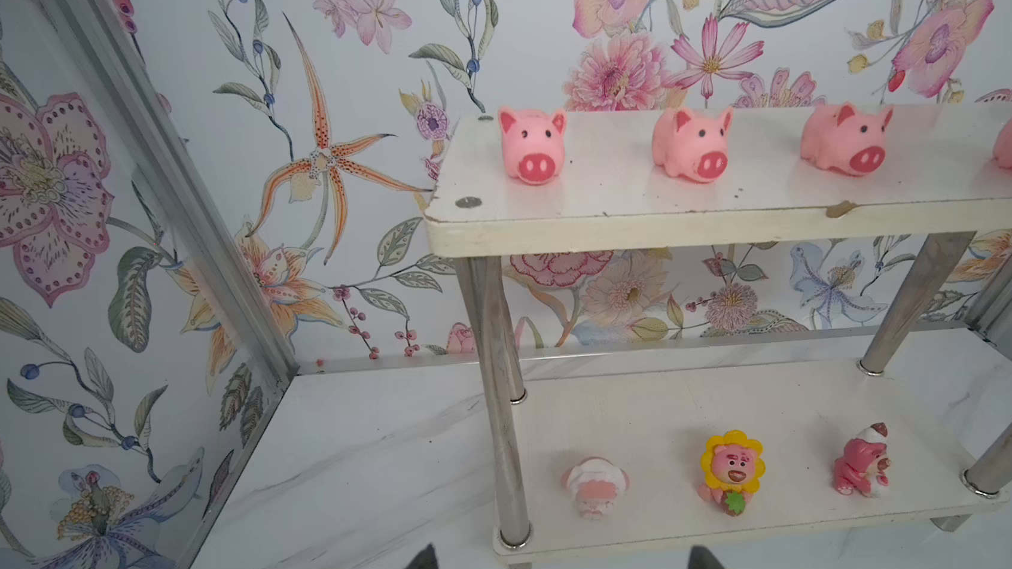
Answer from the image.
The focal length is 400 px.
Q: Which of the whitish round-headed figurine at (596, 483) or the pink pig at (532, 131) sits with a smaller gap to the image's lower border?
A: the whitish round-headed figurine
Q: In a depth map from this camera where larger values mean farther, would the whitish round-headed figurine have a larger value than the pink pig?
A: yes
Q: If someone viewed this photo upside down, would the whitish round-headed figurine look lower than the pink pig to them?
A: no
